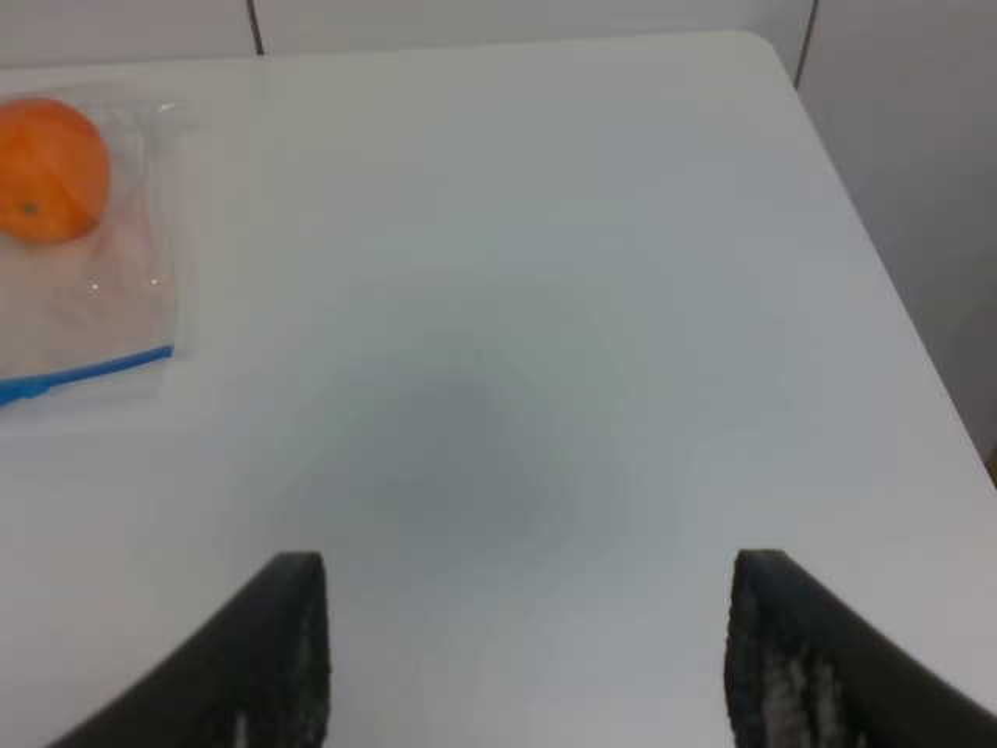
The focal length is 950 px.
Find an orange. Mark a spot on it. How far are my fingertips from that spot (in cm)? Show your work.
Where the fingertips would meet: pixel (521, 612), depth ≈ 12.0 cm
Orange: pixel (50, 169), depth ≈ 49.7 cm
Forward = object depth - fingertip depth = 49.7 - 12.0 = 37.7 cm
Right of the fingertips ≈ -23.6 cm
Down from the fingertips ≈ -13.7 cm
Distance = sqrt(forward^2 + right^2 + down^2) = sqrt(37.7^2 + (-23.6)^2 + (-13.7)^2) = 46.5 cm
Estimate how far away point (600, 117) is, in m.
0.60
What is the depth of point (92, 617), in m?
0.38
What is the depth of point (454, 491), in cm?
41.8
